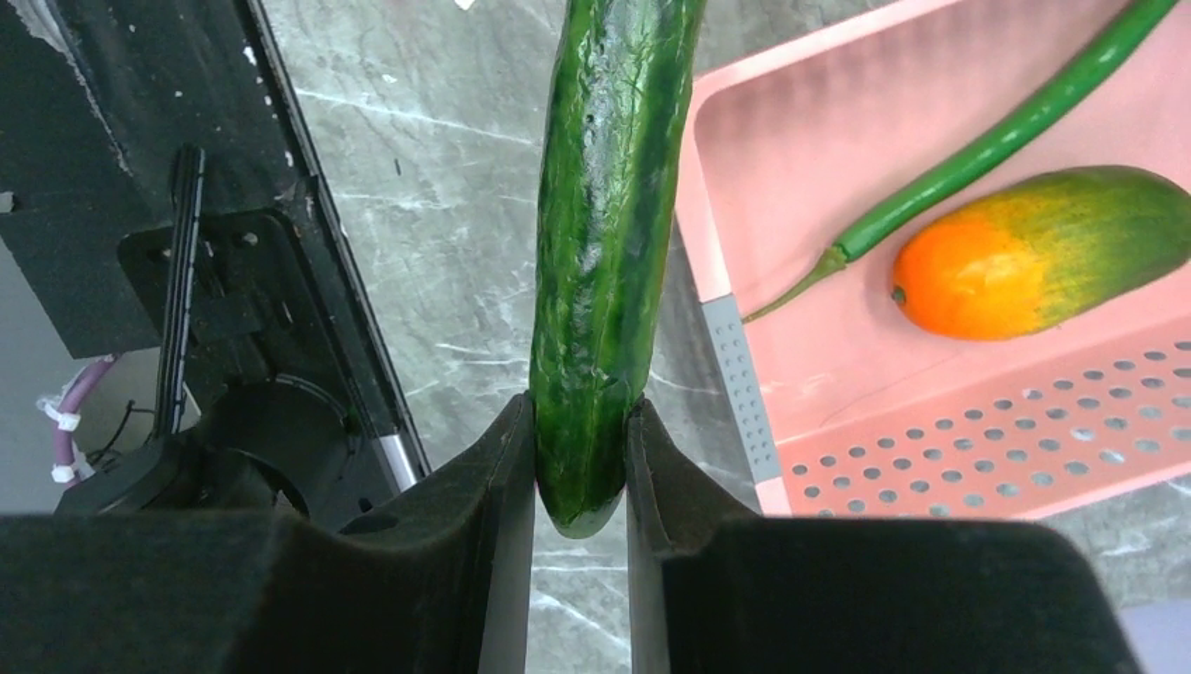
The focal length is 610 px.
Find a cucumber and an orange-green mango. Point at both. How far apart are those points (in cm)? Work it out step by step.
Cucumber: at (611, 211), depth ≈ 11.6 cm
Orange-green mango: at (1040, 253), depth ≈ 23.0 cm
Gap across the image ≈ 16.4 cm
Depth gap = 23.0 − 11.6 = 11.4 cm
Straight-line distance = √(gap across the image² + depth gap²) = √(16.4² + 11.4²) = 20.0 cm
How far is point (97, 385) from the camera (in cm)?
27.6
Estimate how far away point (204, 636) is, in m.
0.031
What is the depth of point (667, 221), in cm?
12.4
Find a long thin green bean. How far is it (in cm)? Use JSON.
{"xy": [983, 139], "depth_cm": 25.2}
